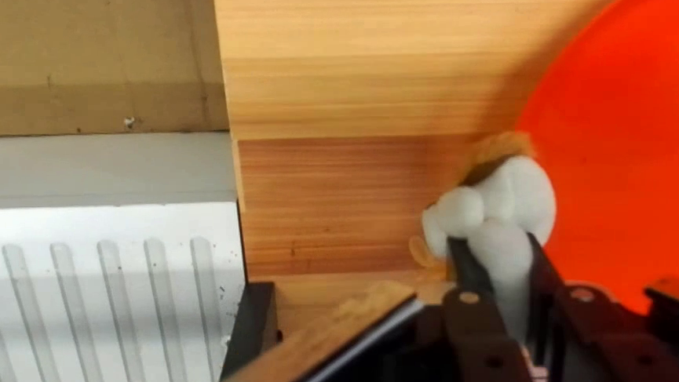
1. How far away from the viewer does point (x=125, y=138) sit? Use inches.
13.1 in
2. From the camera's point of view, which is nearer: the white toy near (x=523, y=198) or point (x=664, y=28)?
The white toy near (x=523, y=198)
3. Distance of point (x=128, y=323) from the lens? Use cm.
26.0 cm
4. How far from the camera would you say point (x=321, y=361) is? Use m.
0.103 m
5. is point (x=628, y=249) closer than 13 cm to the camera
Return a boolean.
False
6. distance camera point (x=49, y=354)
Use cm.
26.8 cm
